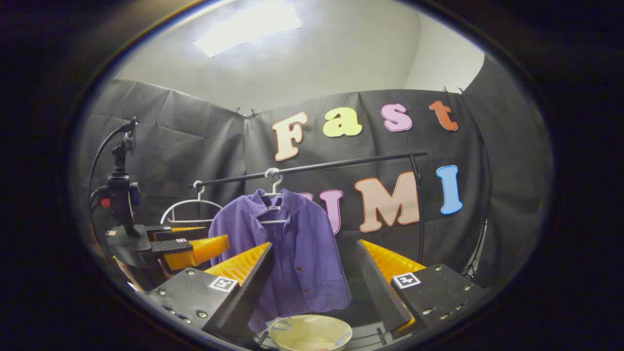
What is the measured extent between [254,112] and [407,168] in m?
1.286

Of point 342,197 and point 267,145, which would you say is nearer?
point 342,197

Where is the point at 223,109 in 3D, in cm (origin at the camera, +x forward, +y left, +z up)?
(92.4, 68.0, 60.2)

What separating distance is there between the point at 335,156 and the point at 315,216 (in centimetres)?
44.8

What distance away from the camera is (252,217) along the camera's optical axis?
1.276ft

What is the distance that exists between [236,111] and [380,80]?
172.9 cm

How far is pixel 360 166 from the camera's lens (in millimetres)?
781

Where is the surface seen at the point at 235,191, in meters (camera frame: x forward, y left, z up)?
(0.847, 0.467, -0.080)

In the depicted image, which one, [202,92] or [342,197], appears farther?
[202,92]

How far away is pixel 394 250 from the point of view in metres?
0.646

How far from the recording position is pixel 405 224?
2.158 ft

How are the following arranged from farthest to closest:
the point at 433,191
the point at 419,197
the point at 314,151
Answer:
1. the point at 314,151
2. the point at 433,191
3. the point at 419,197

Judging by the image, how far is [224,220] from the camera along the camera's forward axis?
0.369 meters

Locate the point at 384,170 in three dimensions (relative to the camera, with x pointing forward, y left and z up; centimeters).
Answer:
(73.8, -36.7, 5.1)

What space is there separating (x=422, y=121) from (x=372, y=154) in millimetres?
461

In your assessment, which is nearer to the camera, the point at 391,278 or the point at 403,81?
the point at 391,278

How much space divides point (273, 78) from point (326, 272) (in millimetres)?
2268

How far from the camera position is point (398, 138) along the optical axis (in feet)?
2.526

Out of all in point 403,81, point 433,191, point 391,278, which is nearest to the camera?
point 391,278

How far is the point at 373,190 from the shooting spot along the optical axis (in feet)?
2.365

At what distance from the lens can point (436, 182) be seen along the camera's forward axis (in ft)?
2.097

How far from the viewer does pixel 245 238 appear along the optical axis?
382 millimetres

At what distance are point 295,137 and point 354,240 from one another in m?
0.768
